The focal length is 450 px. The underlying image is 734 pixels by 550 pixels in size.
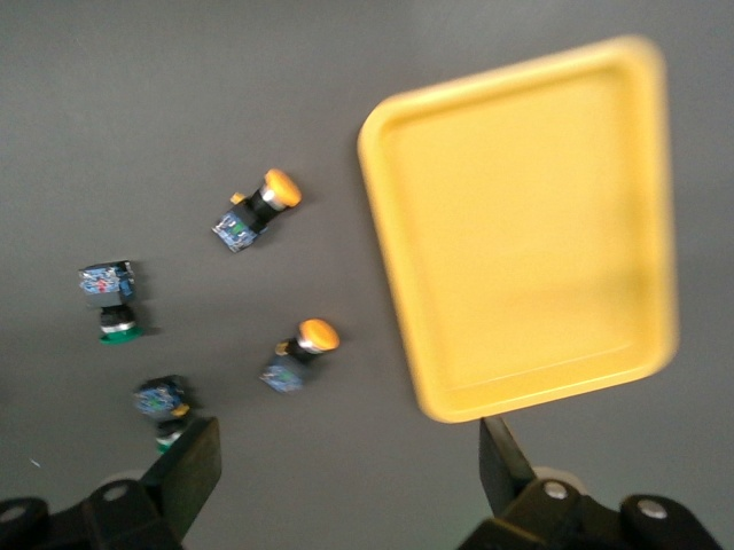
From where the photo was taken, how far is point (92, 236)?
1.424ft

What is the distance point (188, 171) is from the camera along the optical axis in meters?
0.420

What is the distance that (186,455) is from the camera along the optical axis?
12.7 centimetres

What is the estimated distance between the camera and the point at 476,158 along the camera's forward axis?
0.424 m

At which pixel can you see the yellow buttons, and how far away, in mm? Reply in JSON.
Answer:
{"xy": [281, 188], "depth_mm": 399}

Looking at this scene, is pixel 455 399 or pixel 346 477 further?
pixel 346 477

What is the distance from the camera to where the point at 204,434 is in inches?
5.51

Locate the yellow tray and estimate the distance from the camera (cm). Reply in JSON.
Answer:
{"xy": [528, 228], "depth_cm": 44.6}

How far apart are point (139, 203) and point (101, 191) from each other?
3.6cm

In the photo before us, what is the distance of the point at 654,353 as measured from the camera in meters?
0.467

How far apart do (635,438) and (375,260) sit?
1.265ft

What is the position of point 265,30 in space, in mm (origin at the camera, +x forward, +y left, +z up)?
(387, 92, 217)

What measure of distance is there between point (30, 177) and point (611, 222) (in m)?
0.569

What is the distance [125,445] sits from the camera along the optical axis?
50.4 cm

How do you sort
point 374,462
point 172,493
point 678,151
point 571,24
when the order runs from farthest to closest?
point 374,462 > point 678,151 > point 571,24 > point 172,493

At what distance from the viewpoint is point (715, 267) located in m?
0.469

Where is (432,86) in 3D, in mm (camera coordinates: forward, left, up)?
(406, -58, 175)

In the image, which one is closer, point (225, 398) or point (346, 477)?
point (225, 398)

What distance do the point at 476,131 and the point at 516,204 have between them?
82mm
